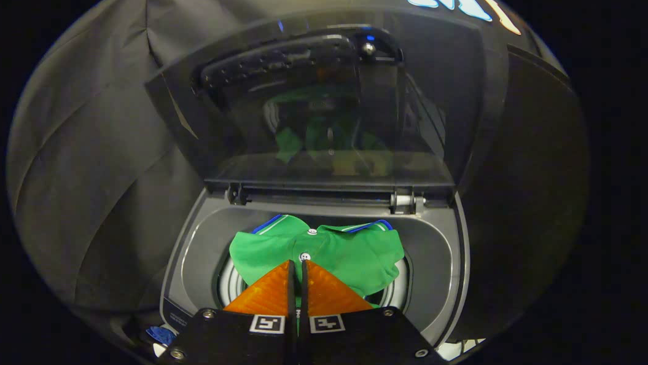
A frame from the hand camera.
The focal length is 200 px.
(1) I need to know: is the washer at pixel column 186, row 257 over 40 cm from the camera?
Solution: No
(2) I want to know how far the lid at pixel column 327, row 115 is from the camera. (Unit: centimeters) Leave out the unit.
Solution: 20.4
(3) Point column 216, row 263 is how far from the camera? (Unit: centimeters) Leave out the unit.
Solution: 26.2
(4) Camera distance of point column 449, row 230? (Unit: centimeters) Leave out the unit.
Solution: 20.5
